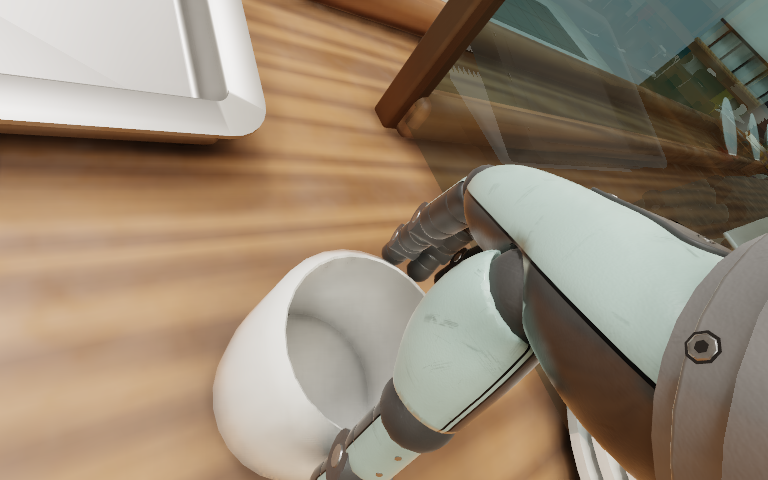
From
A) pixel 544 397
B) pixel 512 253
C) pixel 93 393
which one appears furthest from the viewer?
pixel 544 397

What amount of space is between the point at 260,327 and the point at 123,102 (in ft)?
0.503

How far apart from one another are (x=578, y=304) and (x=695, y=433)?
0.97 inches

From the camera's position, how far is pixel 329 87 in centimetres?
41.0

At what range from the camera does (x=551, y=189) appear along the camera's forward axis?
0.096m

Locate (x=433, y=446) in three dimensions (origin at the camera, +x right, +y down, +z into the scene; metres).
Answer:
(0.013, 0.054, 0.104)

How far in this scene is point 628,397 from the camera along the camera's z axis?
0.186ft

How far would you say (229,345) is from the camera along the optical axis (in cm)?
19.8

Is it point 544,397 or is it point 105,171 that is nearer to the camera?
point 105,171

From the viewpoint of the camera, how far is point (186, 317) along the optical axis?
0.225 m

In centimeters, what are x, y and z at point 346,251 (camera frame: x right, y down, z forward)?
(-1.8, 0.6, 19.4)

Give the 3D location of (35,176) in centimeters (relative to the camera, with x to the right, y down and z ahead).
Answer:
(-19.2, -3.5, 22.0)

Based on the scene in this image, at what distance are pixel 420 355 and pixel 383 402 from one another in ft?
0.082

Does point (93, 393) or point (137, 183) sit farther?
point (137, 183)

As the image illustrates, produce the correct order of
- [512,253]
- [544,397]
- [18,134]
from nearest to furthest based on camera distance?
[512,253]
[18,134]
[544,397]

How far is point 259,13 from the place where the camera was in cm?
41.1

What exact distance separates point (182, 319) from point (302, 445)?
113mm

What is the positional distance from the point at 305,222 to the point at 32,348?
6.68 inches

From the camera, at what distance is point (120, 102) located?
0.216m

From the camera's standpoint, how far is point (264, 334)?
155 millimetres

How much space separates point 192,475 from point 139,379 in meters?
0.053

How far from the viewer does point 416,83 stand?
0.380 meters

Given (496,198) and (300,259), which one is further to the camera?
(300,259)
